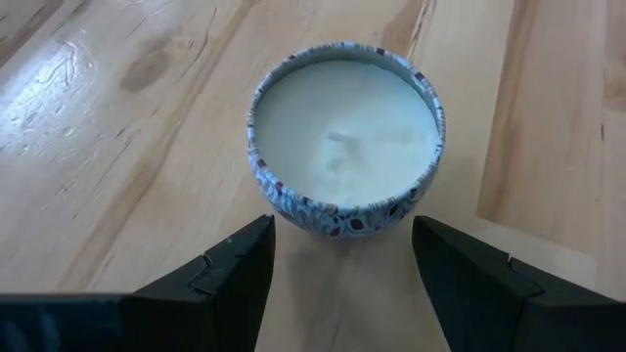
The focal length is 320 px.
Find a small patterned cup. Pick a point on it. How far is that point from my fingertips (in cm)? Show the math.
Where the fingertips would meet: pixel (344, 234), depth ≈ 11.0 cm
Small patterned cup: pixel (334, 220), depth ≈ 8.2 cm
Ahead = object depth - fingertip depth = 8.2 - 11.0 = -2.8 cm
Right of the fingertips ≈ -0.5 cm
Down from the fingertips ≈ -0.8 cm
Distance = sqrt(ahead^2 + right^2 + down^2) = sqrt((-2.8)^2 + (-0.5)^2 + (-0.8)^2) = 3.0 cm
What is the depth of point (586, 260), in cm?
11.6
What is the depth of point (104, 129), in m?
0.137
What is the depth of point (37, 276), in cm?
11.4
